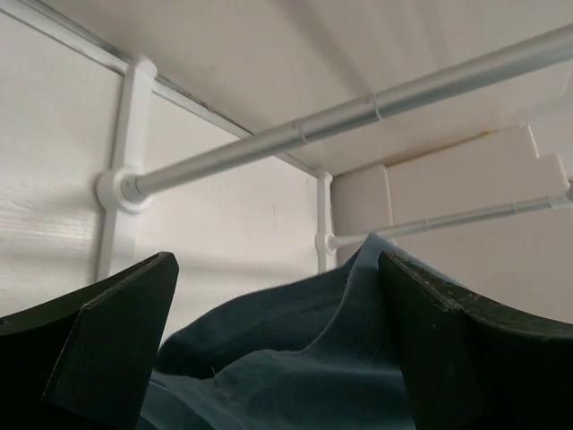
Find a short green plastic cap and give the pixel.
short green plastic cap not found
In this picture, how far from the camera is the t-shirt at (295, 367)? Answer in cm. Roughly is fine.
13 cm
